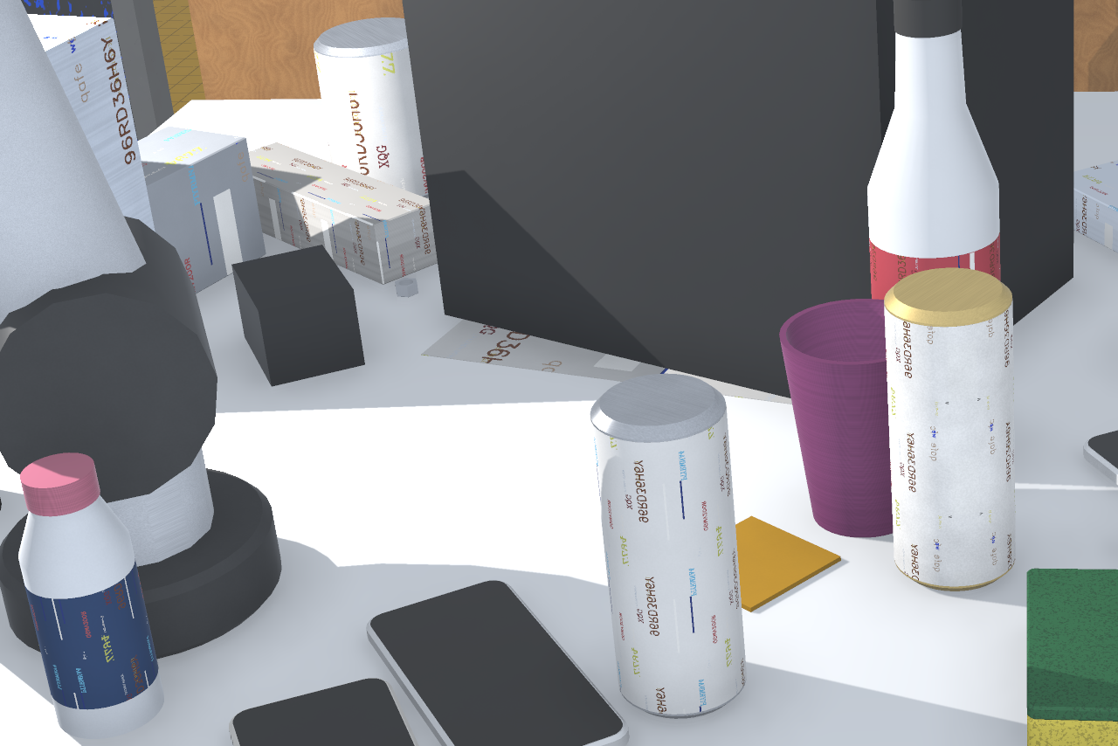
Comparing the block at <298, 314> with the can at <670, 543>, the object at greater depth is the block.
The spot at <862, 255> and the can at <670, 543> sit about 27.4 cm from each other.
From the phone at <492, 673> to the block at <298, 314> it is 34.5 cm.
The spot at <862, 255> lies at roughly 106.4 cm from the camera.
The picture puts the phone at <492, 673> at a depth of 91.3 cm.
